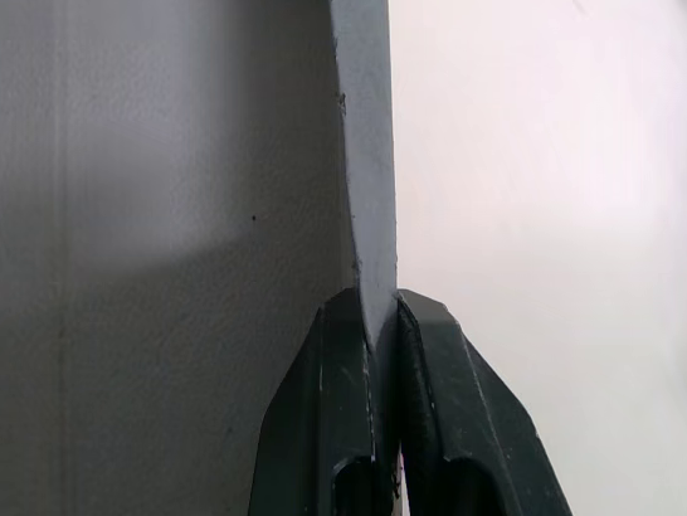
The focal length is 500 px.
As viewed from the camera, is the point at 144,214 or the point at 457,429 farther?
the point at 144,214

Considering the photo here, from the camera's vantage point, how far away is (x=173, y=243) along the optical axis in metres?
0.11

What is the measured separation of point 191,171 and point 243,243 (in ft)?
0.07

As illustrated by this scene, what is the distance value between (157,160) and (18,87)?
35 millimetres

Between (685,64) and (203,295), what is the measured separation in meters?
0.19

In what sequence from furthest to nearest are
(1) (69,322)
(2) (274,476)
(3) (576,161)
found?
(3) (576,161), (1) (69,322), (2) (274,476)

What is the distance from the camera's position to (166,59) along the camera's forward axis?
4.52 inches

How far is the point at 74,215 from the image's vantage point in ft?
0.35

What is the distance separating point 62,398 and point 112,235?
0.04m

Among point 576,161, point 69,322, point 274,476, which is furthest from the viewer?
point 576,161

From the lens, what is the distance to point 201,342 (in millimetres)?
106

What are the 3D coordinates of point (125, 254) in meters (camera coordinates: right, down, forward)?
(-0.047, -0.001, 0.106)

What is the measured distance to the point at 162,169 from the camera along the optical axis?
4.33 inches

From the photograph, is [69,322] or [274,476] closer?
[274,476]

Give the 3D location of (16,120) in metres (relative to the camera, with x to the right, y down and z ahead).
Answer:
(-0.072, -0.031, 0.107)

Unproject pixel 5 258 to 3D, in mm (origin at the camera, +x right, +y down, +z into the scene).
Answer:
(-72, 0, 102)

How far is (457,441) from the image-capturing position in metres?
0.06

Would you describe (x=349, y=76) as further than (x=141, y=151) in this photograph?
No

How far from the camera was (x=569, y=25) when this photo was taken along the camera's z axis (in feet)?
0.53

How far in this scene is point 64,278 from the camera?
10.4 cm

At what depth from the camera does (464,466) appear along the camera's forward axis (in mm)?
60

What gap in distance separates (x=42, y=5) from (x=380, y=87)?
85mm
